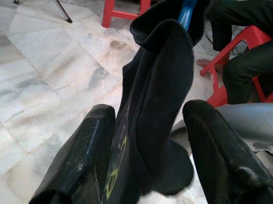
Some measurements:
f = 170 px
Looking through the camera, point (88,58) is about 1.09 m away.
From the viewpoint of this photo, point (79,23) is 1.24 m away.
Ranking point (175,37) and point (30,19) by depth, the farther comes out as point (30,19).
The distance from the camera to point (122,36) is 1.27 m.
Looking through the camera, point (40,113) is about 0.84 m away.
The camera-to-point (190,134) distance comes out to 0.08 m.
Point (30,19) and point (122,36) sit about 0.64 m from each other.
